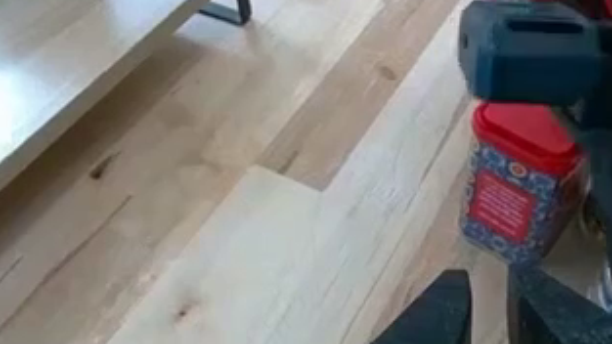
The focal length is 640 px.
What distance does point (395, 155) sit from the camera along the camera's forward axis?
35.1 cm

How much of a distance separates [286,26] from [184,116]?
0.097m

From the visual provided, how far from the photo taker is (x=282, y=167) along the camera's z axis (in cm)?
35.3

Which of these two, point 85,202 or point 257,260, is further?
point 85,202

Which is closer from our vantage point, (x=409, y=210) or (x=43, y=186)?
(x=409, y=210)

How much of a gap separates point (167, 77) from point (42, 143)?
0.100 m

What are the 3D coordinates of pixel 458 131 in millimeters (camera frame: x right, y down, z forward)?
(88, -23, 358)

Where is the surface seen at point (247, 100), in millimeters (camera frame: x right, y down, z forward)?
(-33, -42, 388)

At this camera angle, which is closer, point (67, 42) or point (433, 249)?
point (433, 249)

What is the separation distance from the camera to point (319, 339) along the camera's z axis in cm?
28.7

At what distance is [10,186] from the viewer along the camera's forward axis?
36.2 cm

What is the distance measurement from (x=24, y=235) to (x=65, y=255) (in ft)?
0.086

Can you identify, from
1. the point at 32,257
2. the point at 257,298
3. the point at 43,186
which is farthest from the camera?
the point at 43,186

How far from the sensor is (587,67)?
0.158m

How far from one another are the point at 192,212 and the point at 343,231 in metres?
0.078

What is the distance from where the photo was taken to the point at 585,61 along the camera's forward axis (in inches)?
6.19

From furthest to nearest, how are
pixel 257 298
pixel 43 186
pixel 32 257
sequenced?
pixel 43 186 → pixel 32 257 → pixel 257 298

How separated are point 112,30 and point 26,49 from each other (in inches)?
1.69

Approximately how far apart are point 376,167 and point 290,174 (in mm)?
47

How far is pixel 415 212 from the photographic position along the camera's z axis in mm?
325

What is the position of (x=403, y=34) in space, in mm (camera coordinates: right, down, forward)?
(66, -91, 418)

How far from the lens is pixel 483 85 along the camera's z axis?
165 millimetres

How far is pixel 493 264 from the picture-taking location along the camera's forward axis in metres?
0.300
